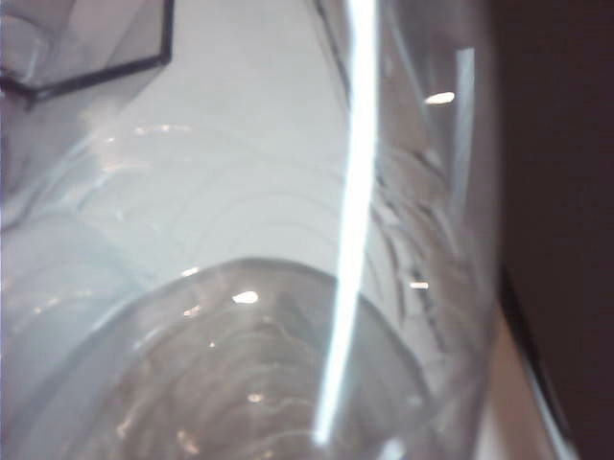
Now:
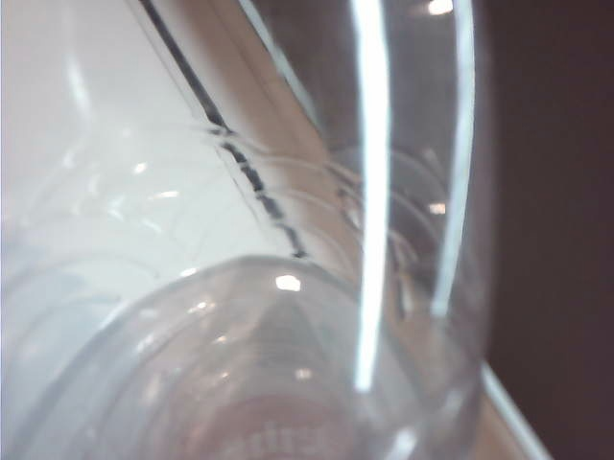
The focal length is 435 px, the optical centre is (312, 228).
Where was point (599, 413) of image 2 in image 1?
out of view
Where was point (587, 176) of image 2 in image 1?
out of view
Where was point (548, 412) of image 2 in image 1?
out of view
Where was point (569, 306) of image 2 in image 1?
out of view
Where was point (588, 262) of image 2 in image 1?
out of view
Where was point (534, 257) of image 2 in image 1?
out of view
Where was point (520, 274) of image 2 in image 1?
out of view
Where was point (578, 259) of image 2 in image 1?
out of view
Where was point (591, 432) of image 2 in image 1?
out of view
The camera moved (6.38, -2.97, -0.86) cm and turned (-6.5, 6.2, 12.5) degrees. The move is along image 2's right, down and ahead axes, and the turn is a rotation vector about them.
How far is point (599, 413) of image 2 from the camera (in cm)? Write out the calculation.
Same point in image 1: out of view, so can't triangulate
Depth ≈ 41.8 cm
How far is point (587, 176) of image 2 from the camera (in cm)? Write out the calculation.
Same point in image 1: out of view, so can't triangulate
Depth ≈ 36.1 cm
